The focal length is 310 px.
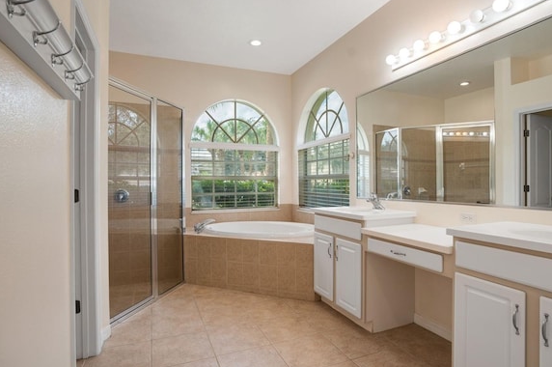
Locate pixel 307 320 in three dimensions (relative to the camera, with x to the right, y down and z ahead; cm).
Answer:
(25, 110, 248)

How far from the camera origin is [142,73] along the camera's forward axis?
3.83m

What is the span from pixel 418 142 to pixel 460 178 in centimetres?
47

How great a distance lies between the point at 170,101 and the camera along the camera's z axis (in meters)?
3.62

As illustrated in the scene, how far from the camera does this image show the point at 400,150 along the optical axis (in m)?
2.58

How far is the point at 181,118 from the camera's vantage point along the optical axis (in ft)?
12.0

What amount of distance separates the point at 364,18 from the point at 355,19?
0.08 meters

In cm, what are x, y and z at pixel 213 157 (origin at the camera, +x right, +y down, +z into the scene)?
(-85, -35, 426)

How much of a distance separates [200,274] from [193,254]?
230mm

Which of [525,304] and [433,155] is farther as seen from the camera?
[433,155]

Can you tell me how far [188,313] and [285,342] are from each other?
3.12 feet

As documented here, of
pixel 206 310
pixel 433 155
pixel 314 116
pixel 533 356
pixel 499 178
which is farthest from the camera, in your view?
pixel 314 116

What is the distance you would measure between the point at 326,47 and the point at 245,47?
95cm

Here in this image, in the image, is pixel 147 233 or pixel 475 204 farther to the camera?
pixel 147 233

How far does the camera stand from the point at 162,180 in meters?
3.13

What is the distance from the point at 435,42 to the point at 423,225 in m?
1.35

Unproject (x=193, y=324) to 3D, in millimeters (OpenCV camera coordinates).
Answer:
(-647, 1102, 2443)

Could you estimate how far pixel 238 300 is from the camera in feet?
9.54

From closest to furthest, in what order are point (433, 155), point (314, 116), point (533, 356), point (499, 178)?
point (533, 356)
point (499, 178)
point (433, 155)
point (314, 116)

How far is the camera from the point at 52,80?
981mm

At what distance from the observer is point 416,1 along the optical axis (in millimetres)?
2370

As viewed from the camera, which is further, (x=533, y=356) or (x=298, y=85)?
(x=298, y=85)

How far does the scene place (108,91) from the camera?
2335 mm
